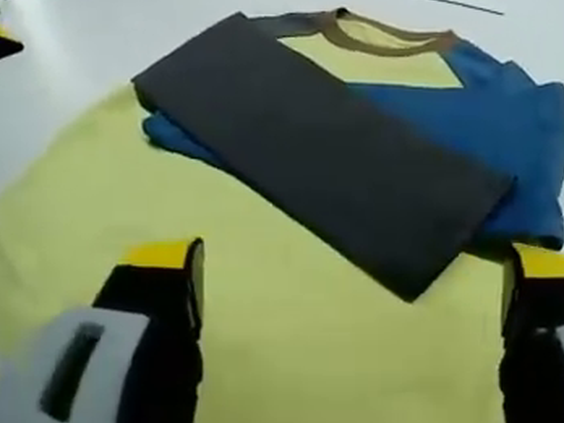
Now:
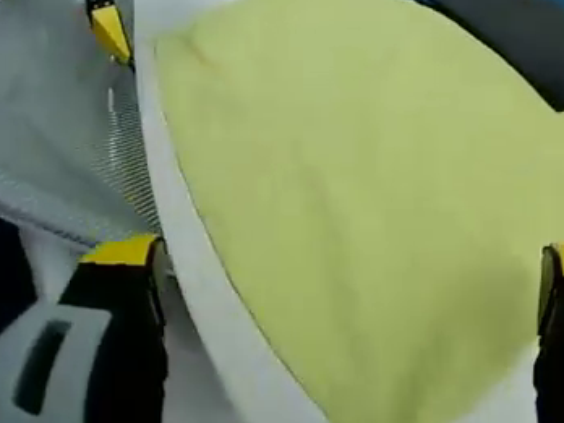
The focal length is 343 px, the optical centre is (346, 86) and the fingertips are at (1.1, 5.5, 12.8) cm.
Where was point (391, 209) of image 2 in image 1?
out of view
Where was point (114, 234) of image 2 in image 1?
out of view
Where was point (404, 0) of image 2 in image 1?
[193, 163]
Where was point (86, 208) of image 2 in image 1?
out of view
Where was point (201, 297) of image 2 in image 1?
out of view
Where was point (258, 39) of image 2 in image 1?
[47, 236]
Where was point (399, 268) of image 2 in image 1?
out of view
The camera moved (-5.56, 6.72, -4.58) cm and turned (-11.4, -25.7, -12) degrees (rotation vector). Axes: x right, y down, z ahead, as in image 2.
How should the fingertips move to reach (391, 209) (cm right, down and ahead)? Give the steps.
In image 1: out of view, so can't triangulate
Depth by eye: about 15.6 cm
Right of the camera: about 2.1 cm
Down from the camera: about 5.9 cm
From the fingertips = (right, down, depth) - fingertips = (2.1, 5.9, 15.6) - (1.1, 5.5, 12.8) = (1.0, 0.4, 2.8) cm
Is that point where the fingertips would close? no
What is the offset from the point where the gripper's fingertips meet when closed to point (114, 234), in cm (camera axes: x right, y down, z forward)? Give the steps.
In image 1: out of view, so can't triangulate
Depth by eye: about 14.1 cm
Right of the camera: about -12.5 cm
Down from the camera: about 8.0 cm
From the fingertips = (right, down, depth) - fingertips = (-12.5, 8.0, 14.1) - (1.1, 5.5, 12.8) = (-13.6, 2.5, 1.3) cm
Is that point where the fingertips would close? no
